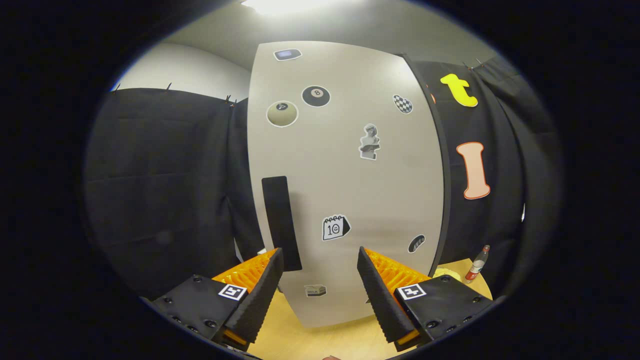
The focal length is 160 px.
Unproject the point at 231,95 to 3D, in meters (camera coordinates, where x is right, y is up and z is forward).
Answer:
(-0.900, 1.007, 1.149)

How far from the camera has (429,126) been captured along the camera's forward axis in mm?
263

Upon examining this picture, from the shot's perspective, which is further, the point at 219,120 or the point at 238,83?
the point at 238,83

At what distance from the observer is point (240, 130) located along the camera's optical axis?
3.213 feet

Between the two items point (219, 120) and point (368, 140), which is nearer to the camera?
point (368, 140)

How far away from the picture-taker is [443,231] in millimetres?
293

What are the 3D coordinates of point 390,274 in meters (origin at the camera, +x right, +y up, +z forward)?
(0.046, -0.072, 0.094)

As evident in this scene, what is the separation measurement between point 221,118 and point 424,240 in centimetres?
142.4

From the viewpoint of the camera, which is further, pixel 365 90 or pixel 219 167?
pixel 219 167

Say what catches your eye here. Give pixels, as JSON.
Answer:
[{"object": "wooden table", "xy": [320, 340]}]

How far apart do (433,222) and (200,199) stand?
110.4 cm

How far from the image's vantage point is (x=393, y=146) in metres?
0.244

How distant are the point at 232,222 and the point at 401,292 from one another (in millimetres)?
1108

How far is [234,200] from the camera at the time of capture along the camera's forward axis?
935 mm

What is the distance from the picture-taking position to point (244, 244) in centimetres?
93.2

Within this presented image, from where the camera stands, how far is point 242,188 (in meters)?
0.928

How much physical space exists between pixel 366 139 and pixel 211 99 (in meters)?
1.356

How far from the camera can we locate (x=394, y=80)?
0.780ft
